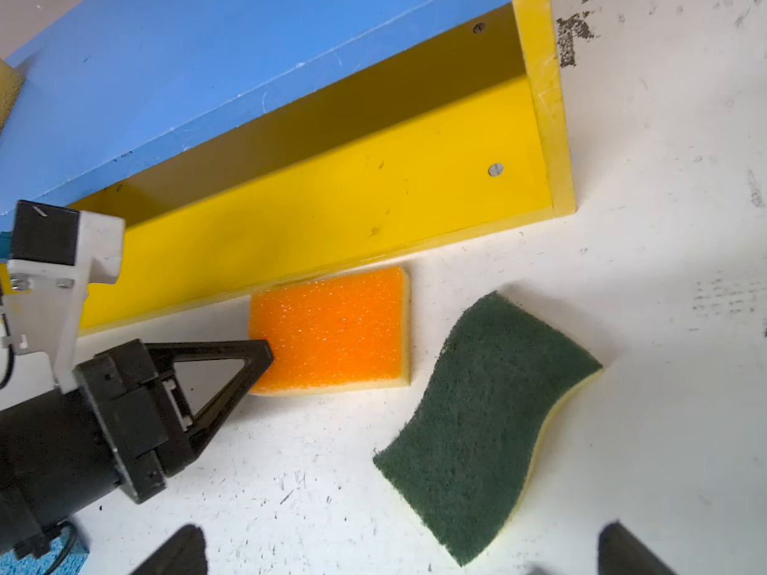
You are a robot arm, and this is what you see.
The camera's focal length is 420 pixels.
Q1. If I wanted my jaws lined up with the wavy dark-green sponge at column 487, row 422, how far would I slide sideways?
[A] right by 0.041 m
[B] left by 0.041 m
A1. [A] right by 0.041 m

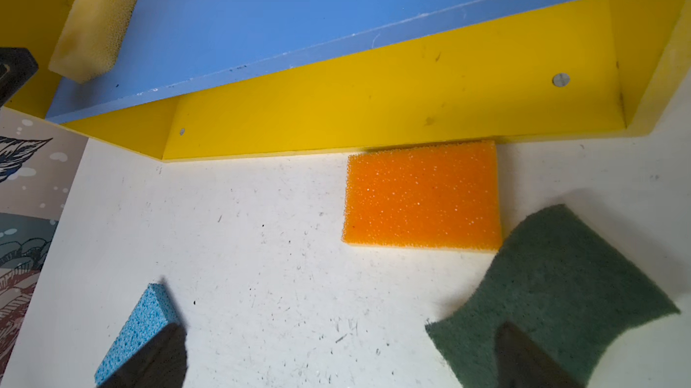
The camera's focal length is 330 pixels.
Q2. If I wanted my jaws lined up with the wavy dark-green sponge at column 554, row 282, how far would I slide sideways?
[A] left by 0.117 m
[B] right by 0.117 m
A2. [B] right by 0.117 m

